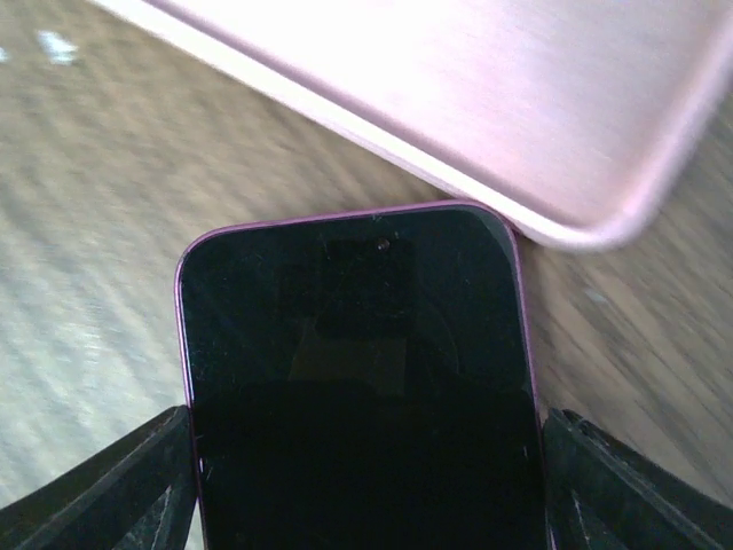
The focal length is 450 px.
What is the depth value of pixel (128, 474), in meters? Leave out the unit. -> 0.066
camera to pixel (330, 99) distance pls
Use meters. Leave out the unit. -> 0.107
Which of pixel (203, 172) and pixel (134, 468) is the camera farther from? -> pixel (203, 172)
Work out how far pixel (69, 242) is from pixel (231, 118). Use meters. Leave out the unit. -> 0.050
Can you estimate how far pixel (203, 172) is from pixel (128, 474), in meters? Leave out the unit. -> 0.069
